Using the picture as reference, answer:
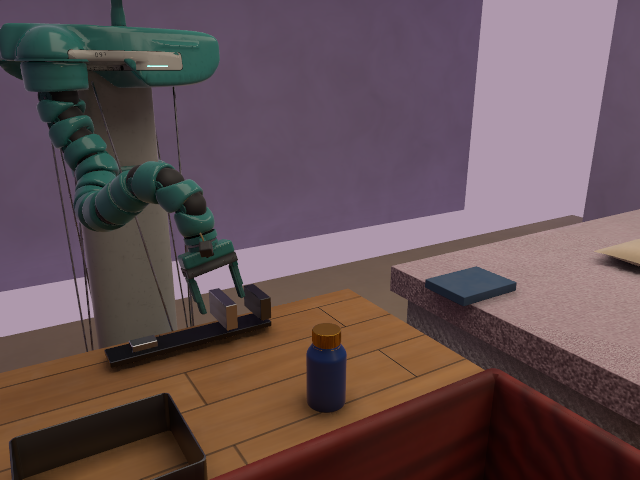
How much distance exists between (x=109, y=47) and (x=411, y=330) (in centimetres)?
105.1

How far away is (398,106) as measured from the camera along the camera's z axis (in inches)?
178.10

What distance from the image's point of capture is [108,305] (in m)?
1.790

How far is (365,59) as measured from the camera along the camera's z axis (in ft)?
13.880

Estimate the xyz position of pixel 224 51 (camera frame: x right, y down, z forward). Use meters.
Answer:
(-0.650, -1.284, 3.629)

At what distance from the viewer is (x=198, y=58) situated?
155.6 cm

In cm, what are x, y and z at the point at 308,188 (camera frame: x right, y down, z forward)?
(-9.2, -41.3, 427.0)

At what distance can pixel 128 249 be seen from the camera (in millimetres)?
1768

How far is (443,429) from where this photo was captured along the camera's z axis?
1.856ft

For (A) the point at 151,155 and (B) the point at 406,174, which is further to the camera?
(B) the point at 406,174

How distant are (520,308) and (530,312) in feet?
0.103

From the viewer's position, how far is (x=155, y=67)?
1.458m

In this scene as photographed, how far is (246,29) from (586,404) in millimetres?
3230

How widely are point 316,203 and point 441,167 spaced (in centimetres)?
137.2

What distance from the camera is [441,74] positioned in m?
4.677

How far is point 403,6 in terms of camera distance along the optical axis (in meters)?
4.286

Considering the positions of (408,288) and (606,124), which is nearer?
(408,288)

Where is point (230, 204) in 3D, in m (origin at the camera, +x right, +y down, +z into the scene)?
(-0.664, -0.263, 3.951)

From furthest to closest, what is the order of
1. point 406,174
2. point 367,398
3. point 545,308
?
point 406,174
point 545,308
point 367,398

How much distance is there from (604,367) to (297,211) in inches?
127.14

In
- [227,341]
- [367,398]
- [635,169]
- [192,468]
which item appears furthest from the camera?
[635,169]

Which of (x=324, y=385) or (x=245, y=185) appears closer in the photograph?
(x=324, y=385)

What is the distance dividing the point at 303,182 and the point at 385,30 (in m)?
1.382
